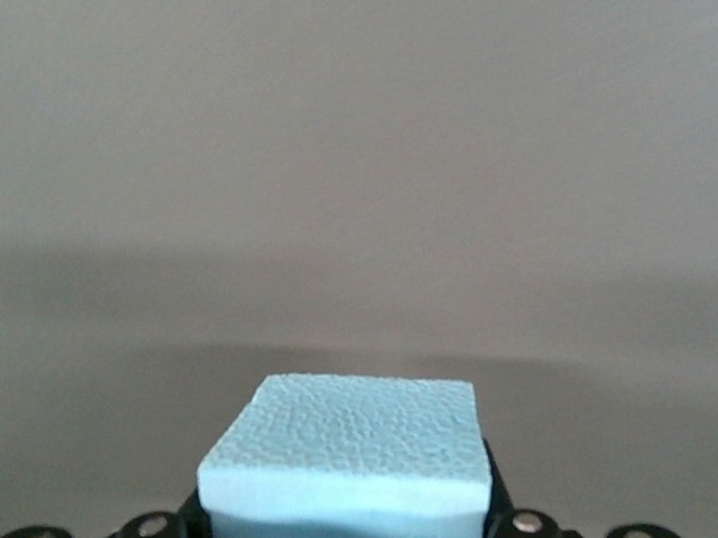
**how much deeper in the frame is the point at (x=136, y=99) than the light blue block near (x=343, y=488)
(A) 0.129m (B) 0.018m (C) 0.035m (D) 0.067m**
(A)

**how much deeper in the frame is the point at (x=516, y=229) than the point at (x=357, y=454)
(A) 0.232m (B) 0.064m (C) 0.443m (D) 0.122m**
(D)

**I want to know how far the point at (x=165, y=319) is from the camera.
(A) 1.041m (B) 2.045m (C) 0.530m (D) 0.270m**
(D)

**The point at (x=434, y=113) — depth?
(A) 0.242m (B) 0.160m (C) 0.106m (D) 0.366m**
(A)

